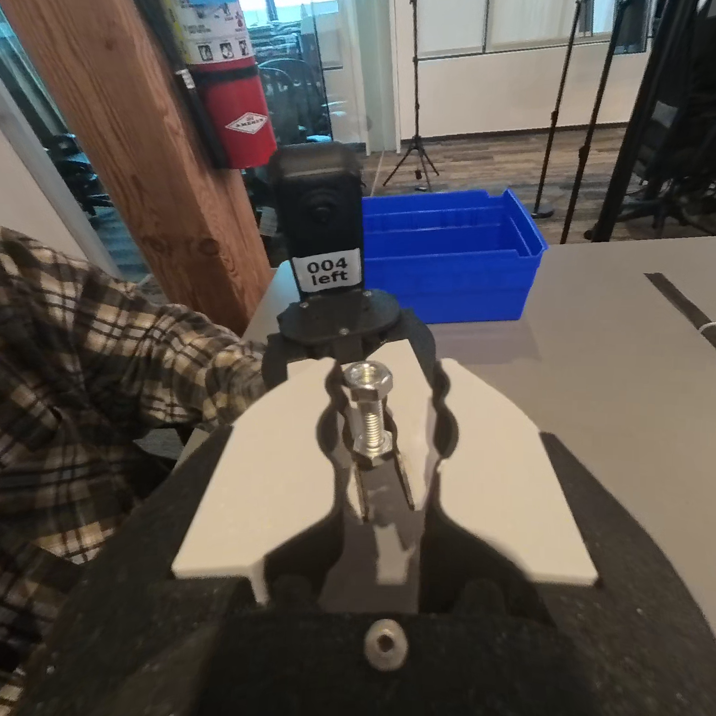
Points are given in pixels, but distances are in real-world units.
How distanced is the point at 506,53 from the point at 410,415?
5174 mm

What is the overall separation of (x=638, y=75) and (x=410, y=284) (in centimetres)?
528.3

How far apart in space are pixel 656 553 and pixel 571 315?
48.6 centimetres

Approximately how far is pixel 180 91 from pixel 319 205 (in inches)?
22.64

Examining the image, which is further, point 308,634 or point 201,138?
point 201,138

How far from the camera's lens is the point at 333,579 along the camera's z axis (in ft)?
0.869

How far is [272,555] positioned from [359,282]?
199 mm

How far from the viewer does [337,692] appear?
41 mm

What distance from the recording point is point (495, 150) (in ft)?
13.248

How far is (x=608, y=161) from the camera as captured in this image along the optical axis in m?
3.415

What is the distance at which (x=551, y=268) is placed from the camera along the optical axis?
57.4 centimetres

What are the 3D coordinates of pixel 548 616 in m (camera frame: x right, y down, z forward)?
(0.029, 0.040, 0.051)

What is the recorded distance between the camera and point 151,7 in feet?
1.811

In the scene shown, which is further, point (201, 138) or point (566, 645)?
point (201, 138)

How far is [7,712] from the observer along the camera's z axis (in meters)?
0.247

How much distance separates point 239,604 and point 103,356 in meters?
0.391

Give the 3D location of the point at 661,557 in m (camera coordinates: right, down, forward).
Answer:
(0.053, 0.035, 0.057)

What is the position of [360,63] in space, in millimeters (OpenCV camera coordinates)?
(60, -2921, 4025)

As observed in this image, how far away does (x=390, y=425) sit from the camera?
0.536 ft

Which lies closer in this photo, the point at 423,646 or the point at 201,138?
the point at 423,646

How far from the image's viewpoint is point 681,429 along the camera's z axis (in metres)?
0.318
